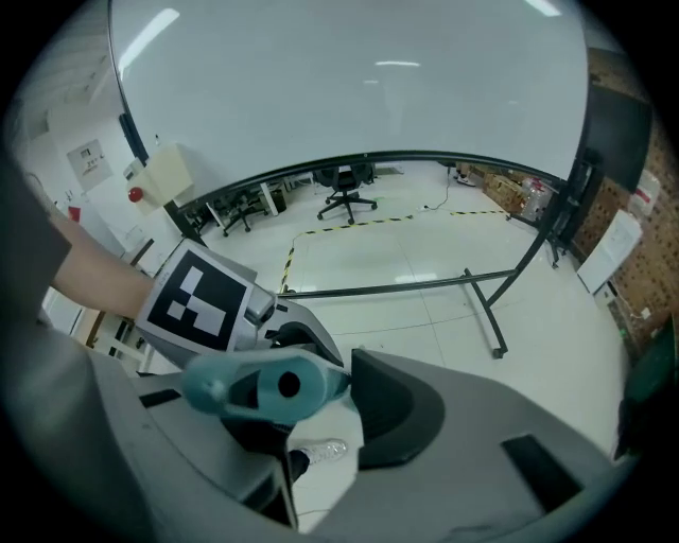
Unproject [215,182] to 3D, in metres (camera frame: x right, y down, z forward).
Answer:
(-0.256, -0.184, 0.264)

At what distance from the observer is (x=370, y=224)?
1.48 m

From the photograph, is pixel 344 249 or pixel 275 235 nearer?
pixel 344 249

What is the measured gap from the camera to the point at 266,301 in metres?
0.13

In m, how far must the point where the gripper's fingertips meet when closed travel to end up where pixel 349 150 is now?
0.30

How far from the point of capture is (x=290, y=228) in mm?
1640

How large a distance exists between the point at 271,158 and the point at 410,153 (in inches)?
9.97

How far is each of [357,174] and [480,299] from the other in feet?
4.12

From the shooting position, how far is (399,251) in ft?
3.86

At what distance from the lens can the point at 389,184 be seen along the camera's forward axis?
2115 millimetres

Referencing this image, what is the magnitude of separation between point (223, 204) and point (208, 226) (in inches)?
29.64

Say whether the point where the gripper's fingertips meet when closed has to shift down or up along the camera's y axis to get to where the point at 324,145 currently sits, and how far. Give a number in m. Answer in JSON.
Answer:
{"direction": "up", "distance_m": 0.267}

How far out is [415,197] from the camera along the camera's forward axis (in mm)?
1737

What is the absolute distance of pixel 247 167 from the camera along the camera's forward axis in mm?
250

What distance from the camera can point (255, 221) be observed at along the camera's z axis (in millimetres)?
1905

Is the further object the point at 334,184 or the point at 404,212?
the point at 404,212

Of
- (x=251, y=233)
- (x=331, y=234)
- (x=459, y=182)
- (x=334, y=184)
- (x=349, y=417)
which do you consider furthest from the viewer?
(x=459, y=182)

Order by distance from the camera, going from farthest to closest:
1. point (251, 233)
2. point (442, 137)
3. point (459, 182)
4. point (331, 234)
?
point (459, 182) > point (251, 233) > point (331, 234) > point (442, 137)

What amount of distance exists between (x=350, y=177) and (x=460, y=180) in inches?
78.57

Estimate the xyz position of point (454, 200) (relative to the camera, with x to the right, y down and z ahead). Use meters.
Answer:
(1.429, -0.839, 1.590)

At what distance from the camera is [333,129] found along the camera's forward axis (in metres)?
0.21

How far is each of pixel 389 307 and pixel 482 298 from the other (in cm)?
55.0

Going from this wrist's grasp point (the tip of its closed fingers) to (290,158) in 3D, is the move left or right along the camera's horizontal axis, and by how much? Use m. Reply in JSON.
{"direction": "left", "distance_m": 0.077}

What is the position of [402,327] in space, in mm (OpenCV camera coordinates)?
(356, 311, 802)

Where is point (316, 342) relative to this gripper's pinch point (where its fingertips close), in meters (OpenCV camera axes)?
(-0.016, 0.028, 0.063)

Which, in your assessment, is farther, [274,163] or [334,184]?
[334,184]

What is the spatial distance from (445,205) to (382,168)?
67.87 inches
